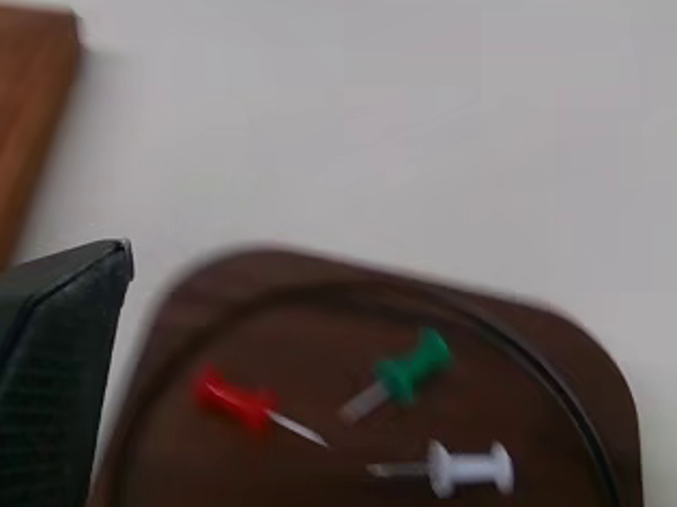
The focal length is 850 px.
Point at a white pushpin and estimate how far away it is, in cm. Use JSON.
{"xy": [452, 469], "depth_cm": 14.7}
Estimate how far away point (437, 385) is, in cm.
15.6
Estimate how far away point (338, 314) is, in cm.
16.3
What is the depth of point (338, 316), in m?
0.16
